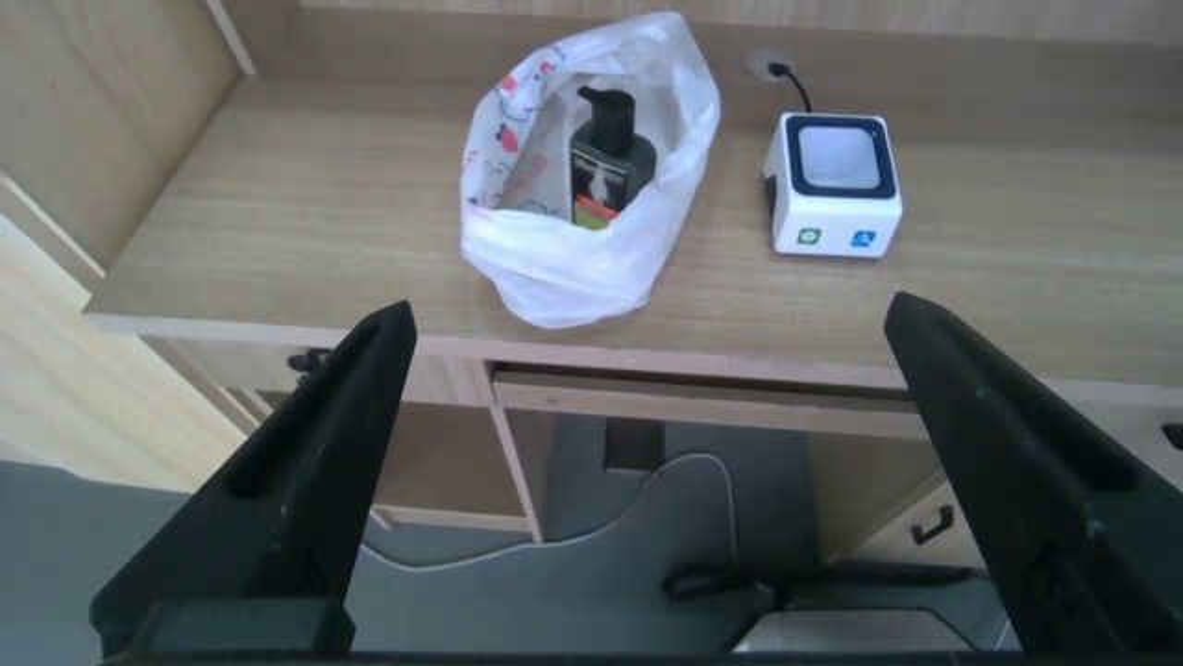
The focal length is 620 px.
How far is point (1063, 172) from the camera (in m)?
0.59
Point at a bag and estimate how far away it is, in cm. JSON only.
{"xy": [573, 274], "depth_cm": 44.6}
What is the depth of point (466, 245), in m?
0.45
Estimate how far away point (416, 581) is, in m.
1.06
